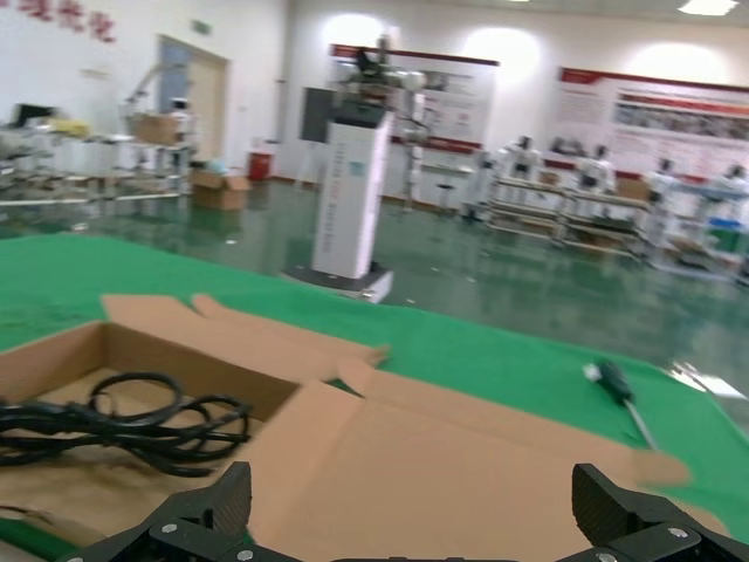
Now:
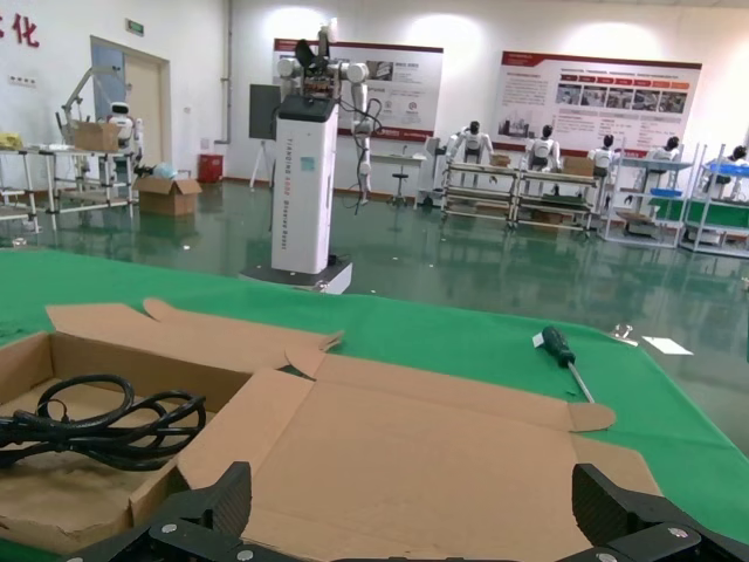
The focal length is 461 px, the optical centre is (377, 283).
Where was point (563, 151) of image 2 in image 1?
[616, 173]
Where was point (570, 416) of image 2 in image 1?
[634, 463]
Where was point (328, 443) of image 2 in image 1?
[376, 468]
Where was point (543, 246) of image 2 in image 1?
[588, 269]
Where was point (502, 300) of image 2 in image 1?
[542, 321]
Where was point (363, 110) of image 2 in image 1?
[415, 119]
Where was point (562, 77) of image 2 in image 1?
[621, 97]
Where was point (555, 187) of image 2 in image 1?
[605, 210]
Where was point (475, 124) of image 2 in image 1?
[526, 140]
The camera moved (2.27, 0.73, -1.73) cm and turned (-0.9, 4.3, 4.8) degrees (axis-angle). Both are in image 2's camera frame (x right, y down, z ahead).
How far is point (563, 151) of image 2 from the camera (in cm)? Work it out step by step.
In image 1: (616, 173)
Lens distortion: small
With the camera's turn undone = (616, 173) rotated by (0.9, -4.3, -4.8) degrees = (565, 152)
Disparity in x = 565 - 563 = 2 px, too small to triangulate
Depth ≈ 622.1 cm
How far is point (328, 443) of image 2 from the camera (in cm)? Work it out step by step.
In image 1: (376, 468)
Lens distortion: small
With the camera's turn undone = (376, 468) rotated by (0.9, -4.3, -4.8) degrees = (357, 461)
Disparity in x = 357 - 328 = 29 px
Pixels from centre = 357 - 377 = -20 px
Depth = (focal length * move right - pixels from centre * move ahead) / disparity = (461 * 2.27 - (-20) * (-1.73)) / 29 = (1046.47 - 34.6) / 29 = 1011.87 / 29 = 34.9 cm
